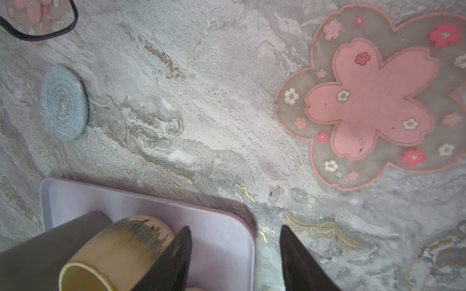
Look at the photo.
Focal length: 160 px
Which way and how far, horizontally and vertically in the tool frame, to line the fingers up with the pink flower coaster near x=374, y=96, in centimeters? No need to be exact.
It's 13cm to the right and 6cm up in the gripper's frame.
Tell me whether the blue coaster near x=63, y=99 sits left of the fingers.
Yes
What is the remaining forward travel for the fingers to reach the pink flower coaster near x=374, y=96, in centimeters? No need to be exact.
Still 8cm.
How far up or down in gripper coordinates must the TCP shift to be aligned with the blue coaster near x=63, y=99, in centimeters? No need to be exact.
The TCP, moving up or down in the gripper's frame to center on the blue coaster near x=63, y=99, needs to go 3cm up.
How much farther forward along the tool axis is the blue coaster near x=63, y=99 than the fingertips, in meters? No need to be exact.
0.20m from the fingertips.
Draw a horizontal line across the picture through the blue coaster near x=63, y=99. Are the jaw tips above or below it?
The jaw tips appear below the blue coaster near x=63, y=99 in the picture.
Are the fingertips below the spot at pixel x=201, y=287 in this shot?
No.
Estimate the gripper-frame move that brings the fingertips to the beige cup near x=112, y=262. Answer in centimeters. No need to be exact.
Measured from the fingertips in the gripper frame, the beige cup near x=112, y=262 lies 11cm to the left, 7cm down and 3cm forward.
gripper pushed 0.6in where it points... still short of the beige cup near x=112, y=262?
Yes
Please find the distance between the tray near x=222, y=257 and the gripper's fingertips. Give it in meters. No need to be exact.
roughly 0.14m
